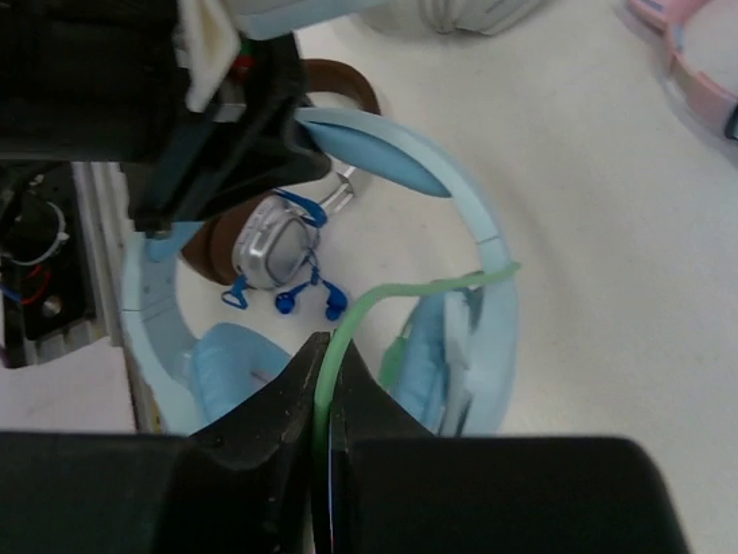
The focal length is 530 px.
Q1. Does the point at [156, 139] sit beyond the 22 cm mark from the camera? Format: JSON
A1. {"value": false}

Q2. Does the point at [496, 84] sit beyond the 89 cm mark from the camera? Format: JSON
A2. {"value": false}

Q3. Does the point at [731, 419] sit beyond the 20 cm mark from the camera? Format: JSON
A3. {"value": true}

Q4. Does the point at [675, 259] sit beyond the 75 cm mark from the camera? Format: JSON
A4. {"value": false}

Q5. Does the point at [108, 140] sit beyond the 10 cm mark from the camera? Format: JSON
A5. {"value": true}

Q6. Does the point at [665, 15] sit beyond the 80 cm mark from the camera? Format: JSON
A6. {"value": false}

